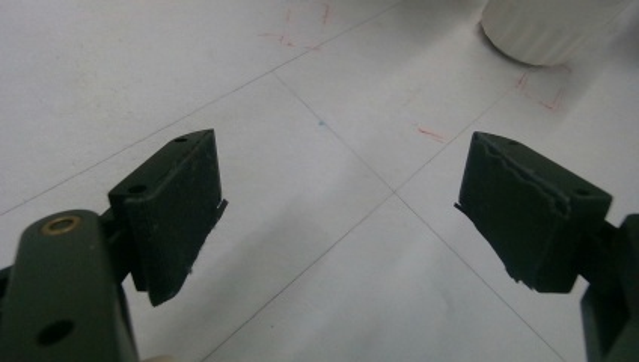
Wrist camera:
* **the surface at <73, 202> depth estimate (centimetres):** 13.2
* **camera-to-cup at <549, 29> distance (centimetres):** 17.7
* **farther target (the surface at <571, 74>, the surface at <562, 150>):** surface at <571, 74>
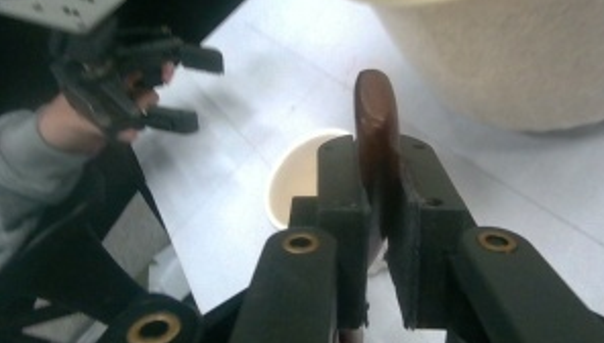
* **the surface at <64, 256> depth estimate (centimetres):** 48.9
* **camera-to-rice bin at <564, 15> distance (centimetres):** 15.7
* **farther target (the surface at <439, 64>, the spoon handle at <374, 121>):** surface at <439, 64>
